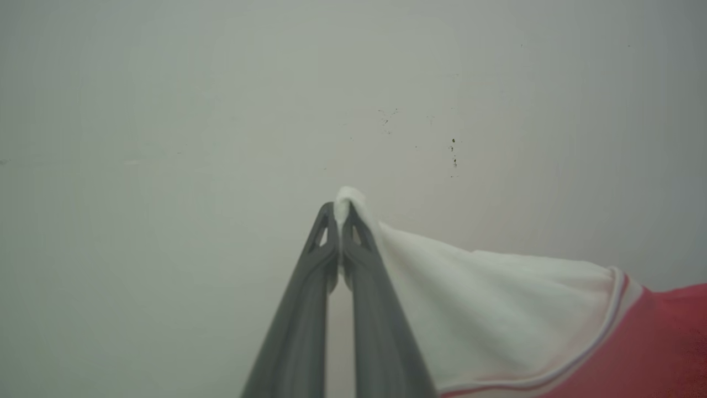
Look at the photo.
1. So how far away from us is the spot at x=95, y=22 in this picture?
Around 13.1 in
